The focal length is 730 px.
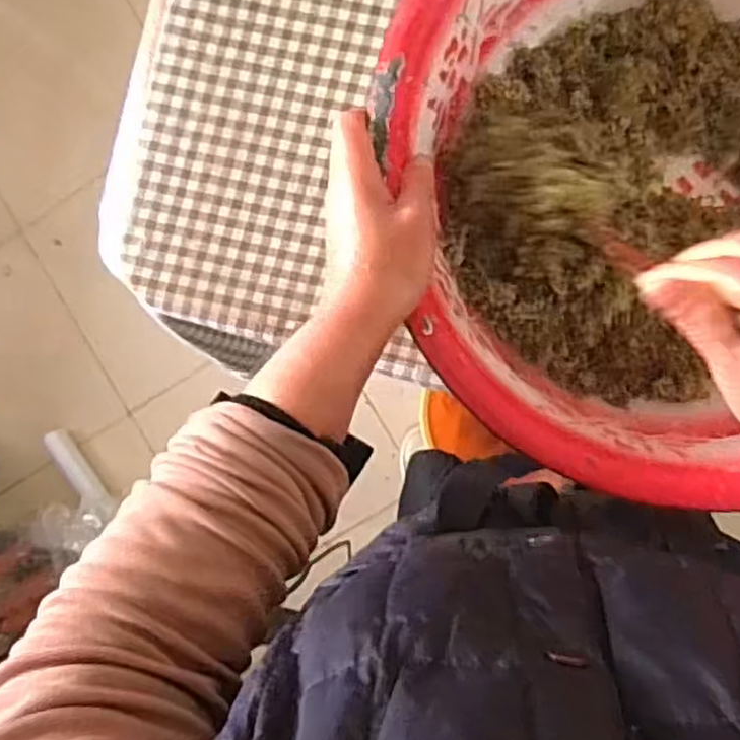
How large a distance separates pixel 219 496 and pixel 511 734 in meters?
0.186

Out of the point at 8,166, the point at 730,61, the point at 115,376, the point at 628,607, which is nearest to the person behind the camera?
the point at 628,607

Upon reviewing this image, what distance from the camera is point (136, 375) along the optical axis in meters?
1.488

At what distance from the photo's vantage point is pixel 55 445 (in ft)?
4.748

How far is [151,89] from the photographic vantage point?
58.8cm

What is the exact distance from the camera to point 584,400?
1.628 ft

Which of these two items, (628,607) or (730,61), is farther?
(730,61)

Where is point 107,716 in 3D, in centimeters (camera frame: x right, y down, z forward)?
(-9.4, 12.7, 27.5)

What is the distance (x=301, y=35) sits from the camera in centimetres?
56.9

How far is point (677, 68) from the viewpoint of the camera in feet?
1.628

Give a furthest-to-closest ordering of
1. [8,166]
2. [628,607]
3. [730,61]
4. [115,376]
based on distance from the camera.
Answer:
[8,166] > [115,376] > [730,61] > [628,607]

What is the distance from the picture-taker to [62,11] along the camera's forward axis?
164.6cm

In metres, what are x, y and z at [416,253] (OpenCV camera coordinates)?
(0.029, -0.064, 0.408)

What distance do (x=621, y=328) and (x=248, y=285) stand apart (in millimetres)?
282

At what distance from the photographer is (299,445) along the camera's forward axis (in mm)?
368

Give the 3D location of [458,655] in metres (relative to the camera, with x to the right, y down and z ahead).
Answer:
(0.031, 0.094, 0.237)

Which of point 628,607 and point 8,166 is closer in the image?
point 628,607

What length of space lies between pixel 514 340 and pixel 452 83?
173 millimetres

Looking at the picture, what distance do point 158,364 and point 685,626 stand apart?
52.34 inches

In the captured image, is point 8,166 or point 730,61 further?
point 8,166

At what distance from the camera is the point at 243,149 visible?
576 millimetres

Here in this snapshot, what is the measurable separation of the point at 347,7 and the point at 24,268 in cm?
109.4

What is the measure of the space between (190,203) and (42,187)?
4.392 ft
